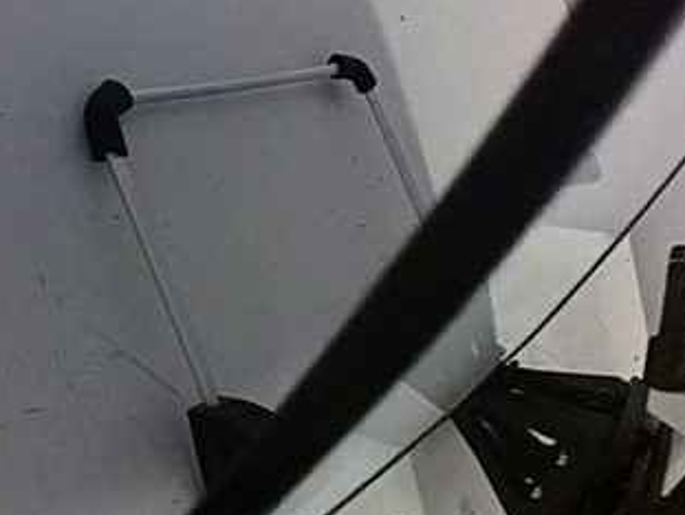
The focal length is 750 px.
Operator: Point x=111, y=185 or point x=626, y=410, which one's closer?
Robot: point x=111, y=185
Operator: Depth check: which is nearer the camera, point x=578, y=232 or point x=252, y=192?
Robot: point x=252, y=192
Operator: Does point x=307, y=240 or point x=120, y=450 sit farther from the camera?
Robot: point x=307, y=240
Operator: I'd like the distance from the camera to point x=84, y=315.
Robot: 199 mm
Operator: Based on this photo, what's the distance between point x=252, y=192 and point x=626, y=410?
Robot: 175 mm
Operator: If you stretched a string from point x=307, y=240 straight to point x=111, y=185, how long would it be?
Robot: 92 mm
